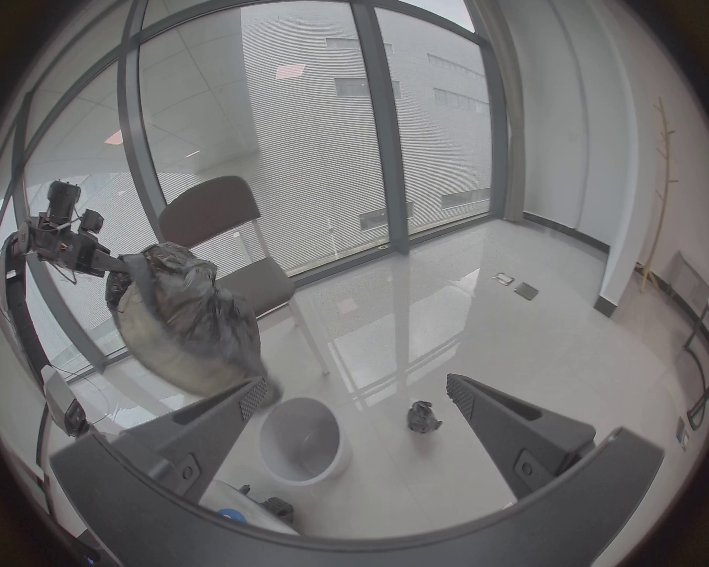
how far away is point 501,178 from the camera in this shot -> 161 cm.
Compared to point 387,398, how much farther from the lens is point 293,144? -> 33 cm.
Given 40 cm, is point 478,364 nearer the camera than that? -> No.
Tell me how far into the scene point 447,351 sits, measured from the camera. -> 74 cm.
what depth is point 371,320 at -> 97 cm.
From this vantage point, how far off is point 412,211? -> 149 cm.
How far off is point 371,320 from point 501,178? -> 215 cm.
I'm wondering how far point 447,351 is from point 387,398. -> 32 cm.
